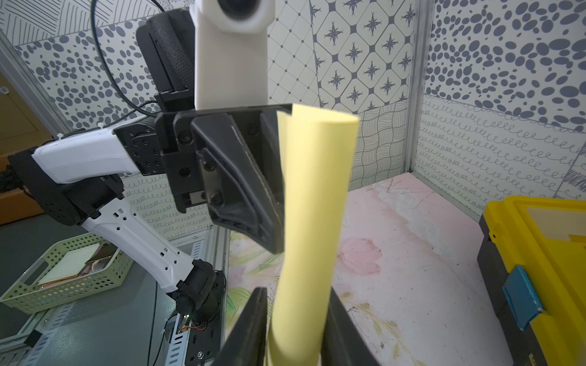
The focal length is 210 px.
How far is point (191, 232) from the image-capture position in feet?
2.533

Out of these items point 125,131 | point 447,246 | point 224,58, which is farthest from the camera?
point 447,246

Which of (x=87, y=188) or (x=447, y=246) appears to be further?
(x=447, y=246)

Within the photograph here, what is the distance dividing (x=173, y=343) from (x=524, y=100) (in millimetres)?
911

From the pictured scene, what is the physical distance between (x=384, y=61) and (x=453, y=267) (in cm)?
56.3

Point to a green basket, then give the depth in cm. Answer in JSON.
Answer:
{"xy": [63, 272], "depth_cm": 66.3}

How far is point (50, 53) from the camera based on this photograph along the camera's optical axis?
465 mm

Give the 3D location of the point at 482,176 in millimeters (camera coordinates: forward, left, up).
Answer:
(558, -525, 6)

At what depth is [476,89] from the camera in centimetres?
51.4

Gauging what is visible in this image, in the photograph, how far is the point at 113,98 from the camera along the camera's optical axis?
52.9 centimetres

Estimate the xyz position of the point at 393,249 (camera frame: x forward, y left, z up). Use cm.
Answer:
(55.2, -27.8, -17.8)

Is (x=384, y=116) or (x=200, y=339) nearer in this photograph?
(x=200, y=339)

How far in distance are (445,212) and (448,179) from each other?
119mm

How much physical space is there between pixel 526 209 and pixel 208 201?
51.8 cm

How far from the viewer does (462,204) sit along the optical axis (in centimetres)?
62.3

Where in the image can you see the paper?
(314,190)

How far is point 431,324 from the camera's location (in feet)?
1.335

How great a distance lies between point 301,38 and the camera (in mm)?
552

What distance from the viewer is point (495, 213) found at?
15.35 inches
